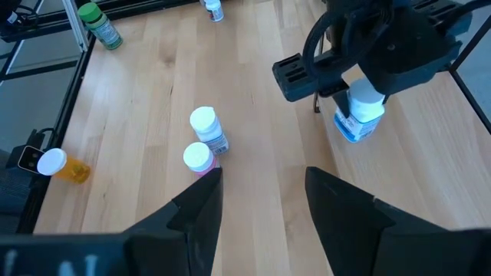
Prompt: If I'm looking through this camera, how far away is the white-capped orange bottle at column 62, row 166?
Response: Around 0.397 m.

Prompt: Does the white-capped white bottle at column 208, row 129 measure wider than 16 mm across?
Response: yes

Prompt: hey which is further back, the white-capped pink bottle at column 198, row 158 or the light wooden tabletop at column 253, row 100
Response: My answer is the light wooden tabletop.

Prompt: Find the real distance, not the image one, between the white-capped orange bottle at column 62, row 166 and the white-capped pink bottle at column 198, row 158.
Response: It comes to 0.238 m.

